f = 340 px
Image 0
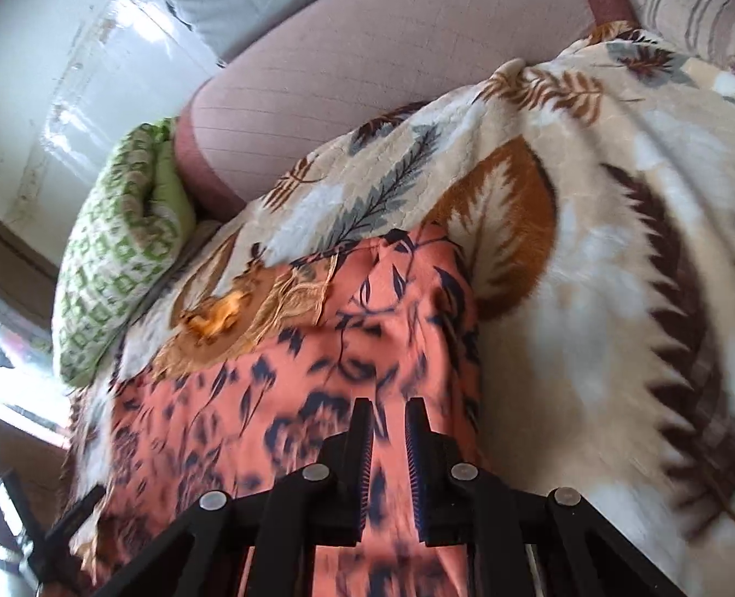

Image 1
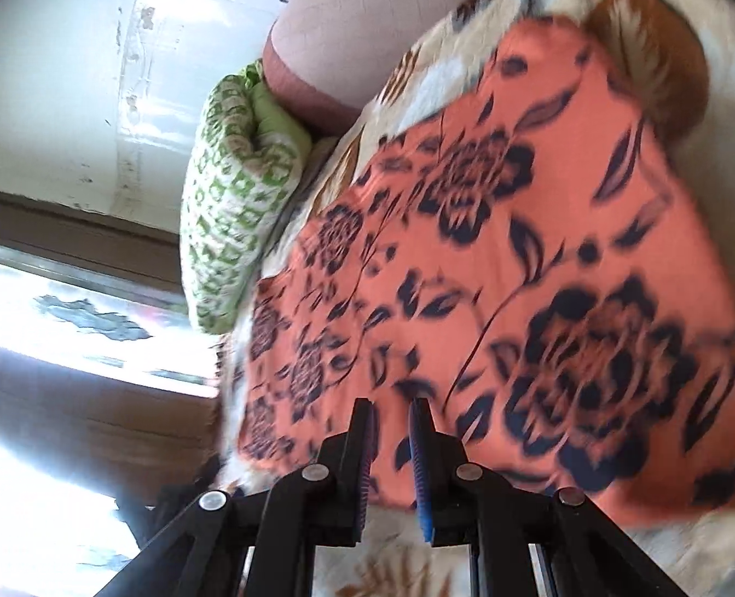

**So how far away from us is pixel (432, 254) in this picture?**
18.5 cm.

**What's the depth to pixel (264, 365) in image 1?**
38.4 cm.

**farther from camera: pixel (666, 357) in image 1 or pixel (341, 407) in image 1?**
Pixel (341, 407) in image 1.

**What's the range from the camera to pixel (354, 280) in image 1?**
26.6 cm.

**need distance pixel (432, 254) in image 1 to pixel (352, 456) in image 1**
12.6 cm.

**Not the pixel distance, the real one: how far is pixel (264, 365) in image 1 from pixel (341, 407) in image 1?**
19.5 cm.

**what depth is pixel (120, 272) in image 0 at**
48.0 cm.

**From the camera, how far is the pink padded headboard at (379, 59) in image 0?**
39.7 cm.

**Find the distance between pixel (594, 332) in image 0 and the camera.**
14.7 cm.

